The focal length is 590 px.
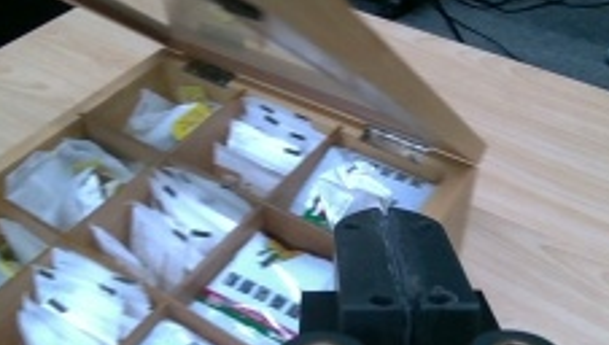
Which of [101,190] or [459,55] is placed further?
[459,55]

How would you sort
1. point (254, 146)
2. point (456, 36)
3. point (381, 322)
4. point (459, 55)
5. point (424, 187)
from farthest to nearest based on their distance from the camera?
point (456, 36) → point (459, 55) → point (254, 146) → point (424, 187) → point (381, 322)

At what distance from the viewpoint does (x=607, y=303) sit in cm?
32.2

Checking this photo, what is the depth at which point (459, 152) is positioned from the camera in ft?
0.92

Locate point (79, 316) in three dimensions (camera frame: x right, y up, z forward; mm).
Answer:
(-98, -63, 258)

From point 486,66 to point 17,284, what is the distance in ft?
1.29

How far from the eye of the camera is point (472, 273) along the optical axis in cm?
34.4

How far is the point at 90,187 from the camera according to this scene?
31.6 centimetres

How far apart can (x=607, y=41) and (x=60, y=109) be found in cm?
166.8

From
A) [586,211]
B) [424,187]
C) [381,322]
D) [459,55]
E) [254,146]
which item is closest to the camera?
[381,322]

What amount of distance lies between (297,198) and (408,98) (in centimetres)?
13.8

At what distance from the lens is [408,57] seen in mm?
514

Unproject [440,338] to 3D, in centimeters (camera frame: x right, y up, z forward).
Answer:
(1.8, -2.2, 7.6)

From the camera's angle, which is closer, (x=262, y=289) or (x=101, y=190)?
(x=262, y=289)

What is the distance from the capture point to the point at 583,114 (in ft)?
1.46

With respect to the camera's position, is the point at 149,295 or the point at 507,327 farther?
the point at 507,327

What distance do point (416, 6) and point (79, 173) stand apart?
5.521 ft

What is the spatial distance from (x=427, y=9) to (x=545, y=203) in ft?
5.25

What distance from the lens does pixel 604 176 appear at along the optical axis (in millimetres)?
395

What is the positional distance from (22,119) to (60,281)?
0.26 metres

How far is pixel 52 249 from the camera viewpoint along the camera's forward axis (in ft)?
0.93

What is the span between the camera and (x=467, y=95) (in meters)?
0.47

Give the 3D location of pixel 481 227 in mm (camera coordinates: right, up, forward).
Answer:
(114, -36, 369)
